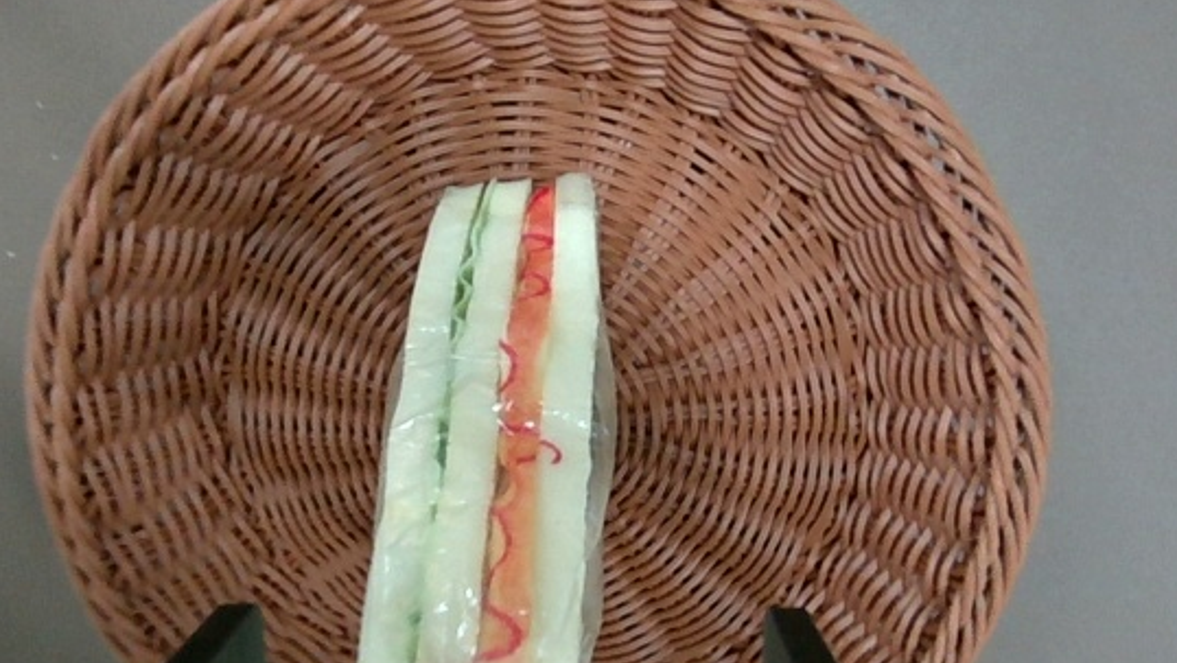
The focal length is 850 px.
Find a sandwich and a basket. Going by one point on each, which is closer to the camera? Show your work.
Sandwich: at (499, 449), depth ≈ 20.3 cm
Basket: at (819, 252), depth ≈ 27.0 cm
Compare the depths: 20.3 < 27.0
Answer: sandwich
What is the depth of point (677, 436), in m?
0.28
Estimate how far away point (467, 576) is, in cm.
18.7
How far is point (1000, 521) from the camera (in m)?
0.24
